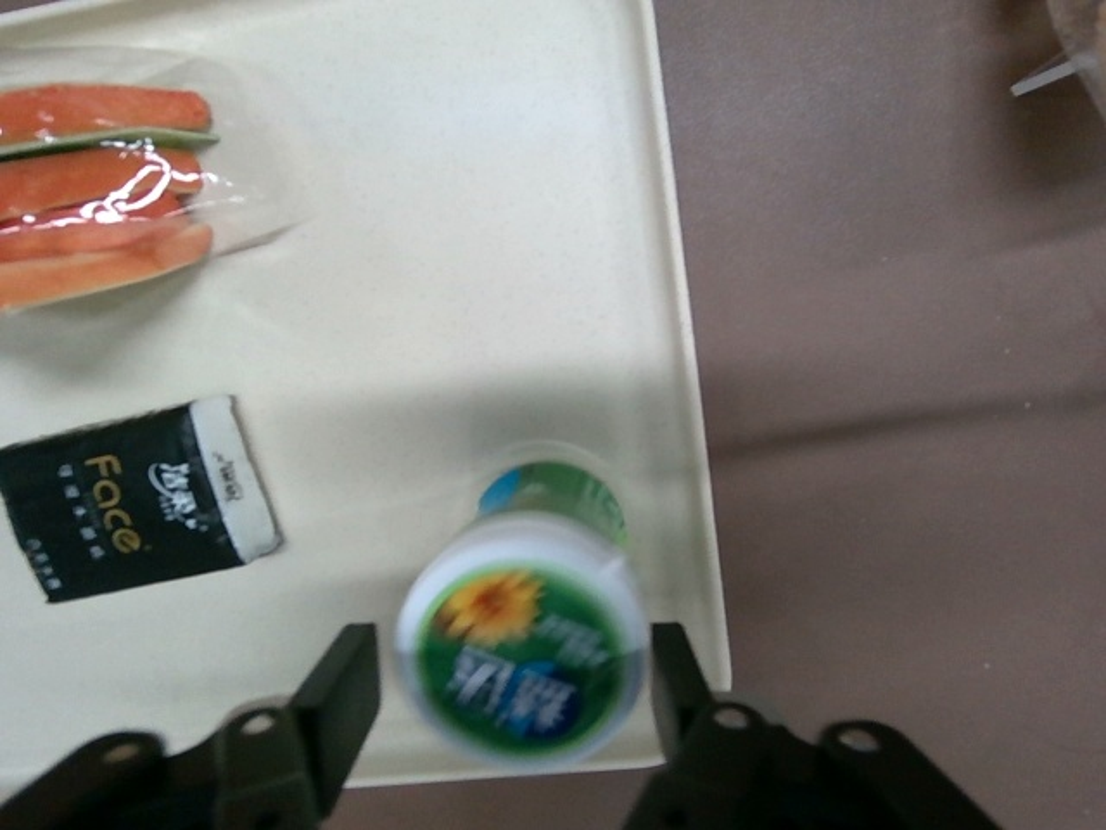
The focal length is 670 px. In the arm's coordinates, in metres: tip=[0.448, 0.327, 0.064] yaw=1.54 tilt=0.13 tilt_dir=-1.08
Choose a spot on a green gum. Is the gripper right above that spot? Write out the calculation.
Green gum: at (521, 640)
Where the gripper would land: (518, 644)
Offset right in the picture: about 0.004 m
Offset up in the picture: about 0.011 m
Picture right, in the arm's axes = (cos(yaw), sin(yaw)) = (cos(1.54), sin(1.54)) = (0.031, 1.000)
Picture up, in the arm's axes = (-sin(yaw), cos(yaw)) = (-1.000, 0.031)
Move = offset right * picture right + offset up * picture up = 0.004 * (0.031, 1.000) + 0.011 * (-1.000, 0.031) = (-0.011, 0.004) m
Goal = tip + move = (0.448, 0.327) + (-0.011, 0.004) = (0.437, 0.331) m
Distance to move = sqrt((-0.011)^2 + 0.004^2) = 0.012 m
Lined up (within 0.02 m)? 0.012 < 0.02, so yes
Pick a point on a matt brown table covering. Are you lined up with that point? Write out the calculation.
Matt brown table covering: at (899, 346)
Where the gripper would land: (518, 644)
Offset right in the picture: about 0.107 m
Offset up in the picture: about 0.061 m
Picture right, in the arm's axes = (cos(yaw), sin(yaw)) = (cos(1.54), sin(1.54)) = (0.031, 1.000)
Picture up, in the arm's axes = (-sin(yaw), cos(yaw)) = (-1.000, 0.031)
Move = offset right * picture right + offset up * picture up = 0.107 * (0.031, 1.000) + 0.061 * (-1.000, 0.031) = (-0.058, 0.109) m
Goal = tip + move = (0.448, 0.327) + (-0.058, 0.109) = (0.390, 0.436) m
Distance to move = sqrt((-0.058)^2 + 0.109^2) = 0.123 m
Lined up (within 0.02 m)? 0.123 >= 0.02, so no
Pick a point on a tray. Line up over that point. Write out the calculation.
Tray: at (519, 261)
Where the gripper would land: (518, 644)
Offset right in the picture: about -0.010 m
Offset up in the picture: about 0.090 m
Picture right, in the arm's axes = (cos(yaw), sin(yaw)) = (cos(1.54), sin(1.54)) = (0.031, 1.000)
Picture up, in the arm's axes = (-sin(yaw), cos(yaw)) = (-1.000, 0.031)
Move = offset right * picture right + offset up * picture up = -0.010 * (0.031, 1.000) + 0.090 * (-1.000, 0.031) = (-0.090, -0.007) m
Goal = tip + move = (0.448, 0.327) + (-0.090, -0.007) = (0.358, 0.320) m
Distance to move = sqrt((-0.090)^2 + (-0.007)^2) = 0.090 m
Lined up before moving (within 0.02 m)? 0.090 >= 0.02, so no
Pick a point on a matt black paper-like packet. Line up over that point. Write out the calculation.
Matt black paper-like packet: at (137, 498)
Where the gripper would land: (518, 644)
Offset right in the picture: about -0.126 m
Offset up in the picture: about 0.021 m
Picture right, in the arm's axes = (cos(yaw), sin(yaw)) = (cos(1.54), sin(1.54)) = (0.031, 1.000)
Picture up, in the arm's axes = (-sin(yaw), cos(yaw)) = (-1.000, 0.031)
Move = offset right * picture right + offset up * picture up = -0.126 * (0.031, 1.000) + 0.021 * (-1.000, 0.031) = (-0.025, -0.125) m
Goal = tip + move = (0.448, 0.327) + (-0.025, -0.125) = (0.423, 0.202) m
Distance to move = sqrt((-0.025)^2 + (-0.125)^2) = 0.127 m
Lined up before moving (within 0.02 m)? 0.127 >= 0.02, so no
